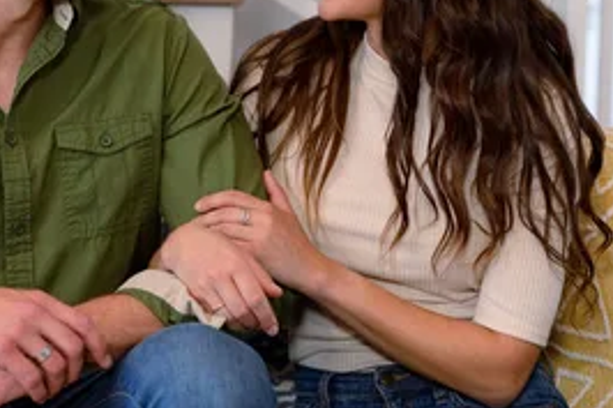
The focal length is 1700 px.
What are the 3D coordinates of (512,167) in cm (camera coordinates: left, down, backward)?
(-22, -4, -179)

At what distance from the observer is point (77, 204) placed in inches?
71.0

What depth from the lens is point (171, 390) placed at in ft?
4.99

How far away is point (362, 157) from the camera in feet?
6.05

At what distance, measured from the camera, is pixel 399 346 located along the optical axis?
1709 millimetres

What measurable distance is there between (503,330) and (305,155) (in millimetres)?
294

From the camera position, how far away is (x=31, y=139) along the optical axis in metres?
1.79

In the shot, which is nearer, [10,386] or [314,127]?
[10,386]

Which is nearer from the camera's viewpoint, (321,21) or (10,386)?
(10,386)

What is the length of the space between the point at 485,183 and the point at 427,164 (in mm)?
67

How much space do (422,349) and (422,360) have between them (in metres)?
0.02

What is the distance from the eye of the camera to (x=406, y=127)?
6.00ft

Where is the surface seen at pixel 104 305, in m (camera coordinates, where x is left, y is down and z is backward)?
(0.20, 0.10, -1.65)

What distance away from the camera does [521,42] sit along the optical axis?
1.83 meters

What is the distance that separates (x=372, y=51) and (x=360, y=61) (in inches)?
1.0

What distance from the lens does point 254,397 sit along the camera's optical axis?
1.54m

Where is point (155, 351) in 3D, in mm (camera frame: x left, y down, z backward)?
(141, 137, -1581)

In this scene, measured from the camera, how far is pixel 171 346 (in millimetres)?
1571

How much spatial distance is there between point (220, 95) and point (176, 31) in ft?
0.30

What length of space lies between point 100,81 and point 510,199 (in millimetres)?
455
